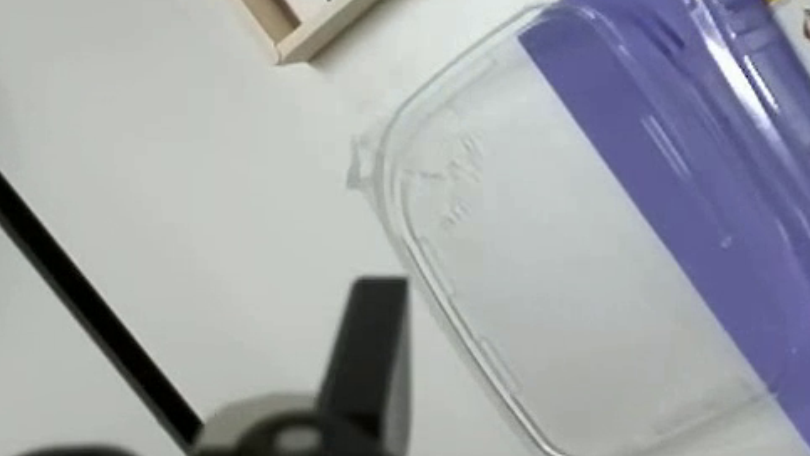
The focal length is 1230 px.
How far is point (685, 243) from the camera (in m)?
0.484
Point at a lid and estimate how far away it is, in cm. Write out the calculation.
Location: (565, 238)
Endpoints: (464, 52), (719, 416)
Size in pixels = √((719 - 464)² + (416 - 52)²) = 444 px
True size ≈ 17.9 cm
Distance = focal length · true size / size in pixels = 1230 · 17.9 / 444 = 49.6 cm
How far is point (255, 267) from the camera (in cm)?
54.6
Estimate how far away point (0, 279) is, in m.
0.584
